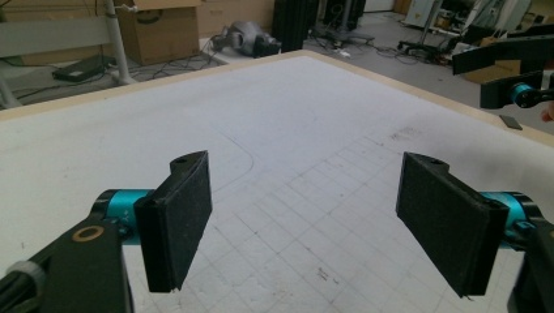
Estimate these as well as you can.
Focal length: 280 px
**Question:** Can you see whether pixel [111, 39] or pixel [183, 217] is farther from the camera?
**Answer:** pixel [111, 39]

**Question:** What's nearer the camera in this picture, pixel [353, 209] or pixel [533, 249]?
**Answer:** pixel [533, 249]

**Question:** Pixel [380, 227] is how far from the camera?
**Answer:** 0.230 m

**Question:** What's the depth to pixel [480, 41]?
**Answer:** 2.932 m

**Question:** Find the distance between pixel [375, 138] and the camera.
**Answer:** 0.344 m

